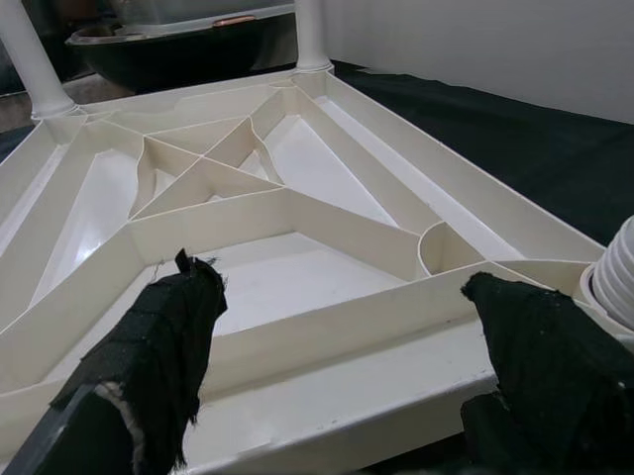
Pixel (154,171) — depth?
~0.340 m.
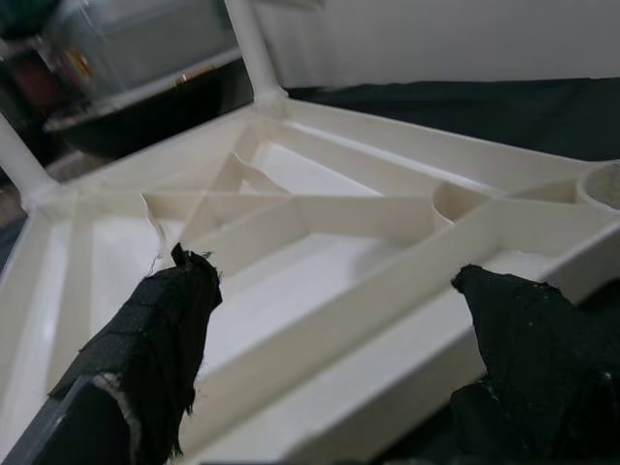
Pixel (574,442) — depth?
~0.065 m.
